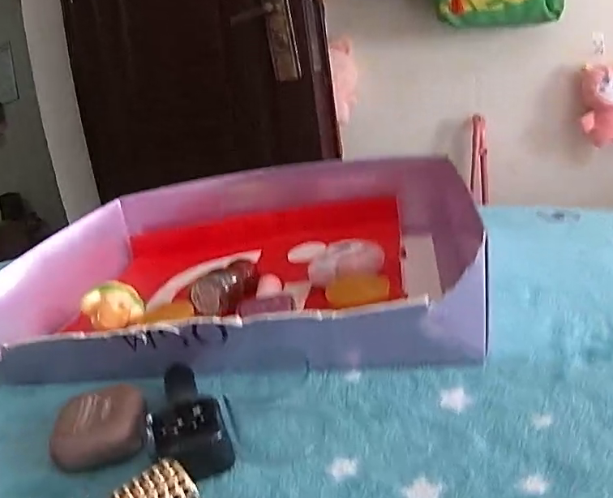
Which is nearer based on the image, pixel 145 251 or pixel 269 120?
pixel 145 251

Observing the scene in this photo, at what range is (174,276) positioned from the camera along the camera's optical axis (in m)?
0.42

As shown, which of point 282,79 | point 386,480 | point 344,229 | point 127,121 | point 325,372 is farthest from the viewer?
point 127,121

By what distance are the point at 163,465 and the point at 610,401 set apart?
0.19m

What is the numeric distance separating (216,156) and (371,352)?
1.05 metres

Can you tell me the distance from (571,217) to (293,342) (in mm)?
341

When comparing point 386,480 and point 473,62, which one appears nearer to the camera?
point 386,480

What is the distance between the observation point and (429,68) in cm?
125.1

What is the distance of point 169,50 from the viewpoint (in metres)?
1.16

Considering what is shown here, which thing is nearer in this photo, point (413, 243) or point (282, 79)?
point (413, 243)

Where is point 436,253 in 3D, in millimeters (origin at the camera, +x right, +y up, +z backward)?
(100, -1, -379)

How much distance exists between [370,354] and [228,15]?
103.0 cm

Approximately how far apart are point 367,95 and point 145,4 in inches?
25.15

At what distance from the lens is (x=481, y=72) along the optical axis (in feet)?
4.01

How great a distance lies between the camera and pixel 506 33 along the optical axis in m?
1.17

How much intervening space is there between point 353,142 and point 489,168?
377 mm

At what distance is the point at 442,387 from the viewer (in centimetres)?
21.8

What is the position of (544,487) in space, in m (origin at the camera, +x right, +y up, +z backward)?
(0.087, -0.082, -0.150)

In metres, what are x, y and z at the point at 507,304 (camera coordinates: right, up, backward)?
(0.122, -0.030, -0.285)

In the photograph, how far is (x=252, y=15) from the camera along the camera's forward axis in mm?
1012

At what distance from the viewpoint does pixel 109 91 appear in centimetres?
131.7

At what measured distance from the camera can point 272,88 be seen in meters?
1.07

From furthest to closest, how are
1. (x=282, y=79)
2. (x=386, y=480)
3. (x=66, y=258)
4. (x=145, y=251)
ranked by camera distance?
1. (x=282, y=79)
2. (x=145, y=251)
3. (x=66, y=258)
4. (x=386, y=480)
